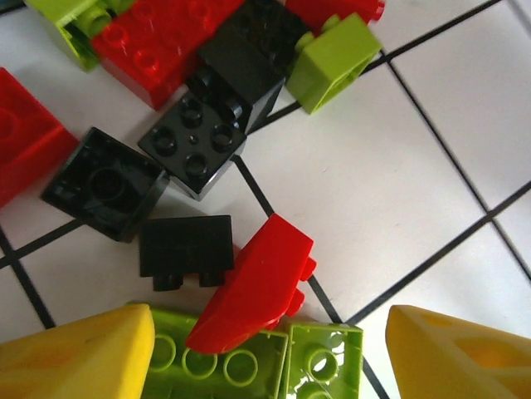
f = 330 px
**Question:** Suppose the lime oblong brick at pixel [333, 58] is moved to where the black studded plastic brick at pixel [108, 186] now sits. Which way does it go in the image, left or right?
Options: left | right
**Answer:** left

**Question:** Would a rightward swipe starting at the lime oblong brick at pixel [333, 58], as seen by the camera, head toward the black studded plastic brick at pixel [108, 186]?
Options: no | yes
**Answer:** no

